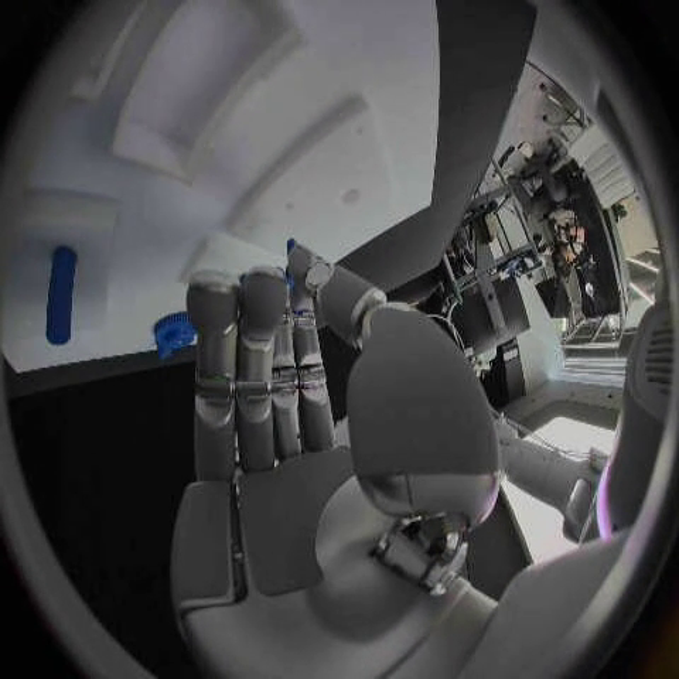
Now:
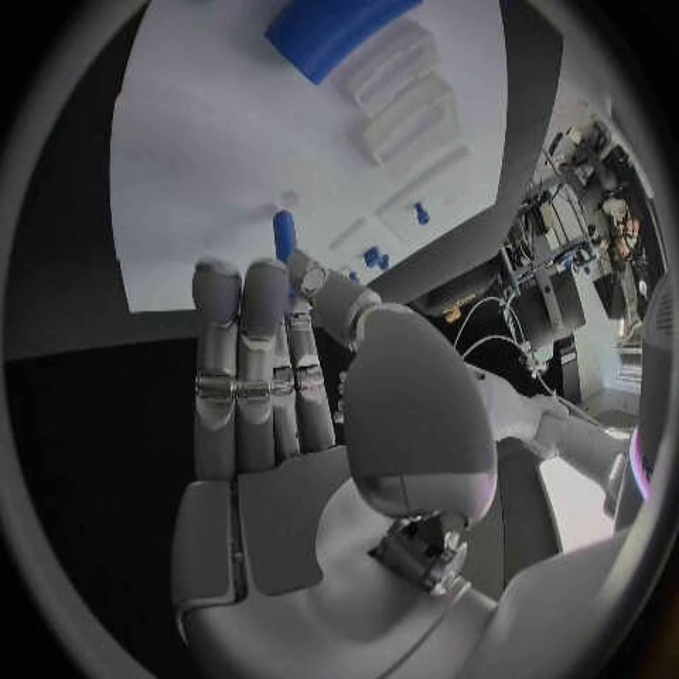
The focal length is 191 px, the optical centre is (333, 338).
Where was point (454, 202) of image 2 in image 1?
[367, 196]
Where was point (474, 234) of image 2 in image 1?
[409, 241]
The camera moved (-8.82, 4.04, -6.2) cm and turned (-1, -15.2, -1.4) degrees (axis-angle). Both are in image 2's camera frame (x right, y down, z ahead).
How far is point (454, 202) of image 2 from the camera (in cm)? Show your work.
In image 1: (367, 196)
Lens distortion: too large to triangulate
Depth: about 19.7 cm
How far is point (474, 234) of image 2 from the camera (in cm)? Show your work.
In image 1: (409, 241)
Lens distortion: too large to triangulate
Depth: about 30.9 cm
